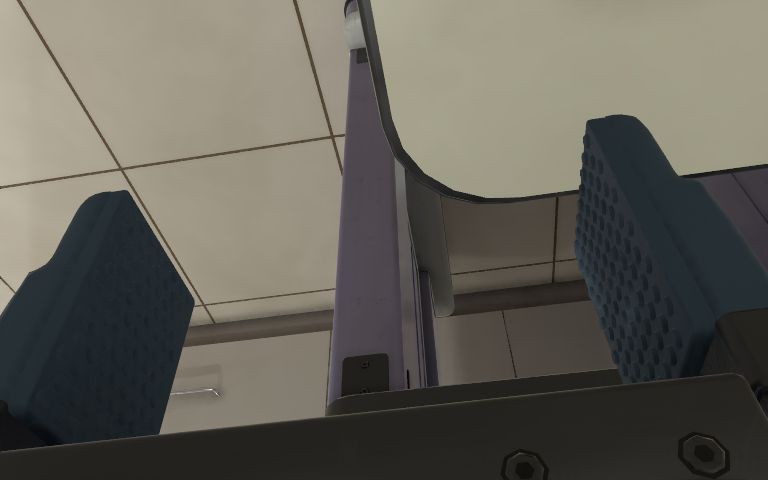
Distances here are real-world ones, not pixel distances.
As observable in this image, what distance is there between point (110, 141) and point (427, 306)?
74.0 centimetres

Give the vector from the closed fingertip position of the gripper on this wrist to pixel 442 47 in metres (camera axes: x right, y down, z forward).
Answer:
(0.034, -0.093, 0.160)

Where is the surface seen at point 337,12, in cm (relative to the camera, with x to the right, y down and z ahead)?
(-8.2, -40.3, 102.4)

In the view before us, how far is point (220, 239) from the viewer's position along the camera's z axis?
4.616 ft

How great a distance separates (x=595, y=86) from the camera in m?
0.308

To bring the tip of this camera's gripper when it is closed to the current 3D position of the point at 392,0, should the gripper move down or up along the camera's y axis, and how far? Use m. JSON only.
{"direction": "up", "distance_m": 0.110}

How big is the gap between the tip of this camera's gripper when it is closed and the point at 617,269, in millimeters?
54

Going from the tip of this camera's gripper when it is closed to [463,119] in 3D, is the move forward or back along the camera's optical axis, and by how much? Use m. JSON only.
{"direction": "forward", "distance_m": 0.190}

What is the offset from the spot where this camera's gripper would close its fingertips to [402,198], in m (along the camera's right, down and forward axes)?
(0.027, -0.046, 0.566)

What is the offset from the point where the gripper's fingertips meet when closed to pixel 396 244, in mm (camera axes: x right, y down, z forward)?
(16, 8, 421)

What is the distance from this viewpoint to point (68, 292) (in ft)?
0.334

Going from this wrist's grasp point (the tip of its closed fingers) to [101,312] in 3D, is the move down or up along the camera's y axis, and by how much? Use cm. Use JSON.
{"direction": "down", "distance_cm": 1.8}

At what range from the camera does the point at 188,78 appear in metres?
1.108

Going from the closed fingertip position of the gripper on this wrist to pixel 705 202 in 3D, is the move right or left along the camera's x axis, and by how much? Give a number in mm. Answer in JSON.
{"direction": "right", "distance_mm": 55}

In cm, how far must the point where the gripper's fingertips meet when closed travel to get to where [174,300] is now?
4.9

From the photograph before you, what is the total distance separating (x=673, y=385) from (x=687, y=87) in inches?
11.58

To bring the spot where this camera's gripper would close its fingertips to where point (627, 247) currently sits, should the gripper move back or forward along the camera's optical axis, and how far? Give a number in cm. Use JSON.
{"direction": "back", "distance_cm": 3.4}

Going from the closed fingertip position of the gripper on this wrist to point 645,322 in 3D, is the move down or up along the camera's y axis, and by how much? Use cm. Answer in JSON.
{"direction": "down", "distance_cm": 1.7}

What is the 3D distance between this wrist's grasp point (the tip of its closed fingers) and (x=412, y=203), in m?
0.946

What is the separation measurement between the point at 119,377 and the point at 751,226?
91.0cm
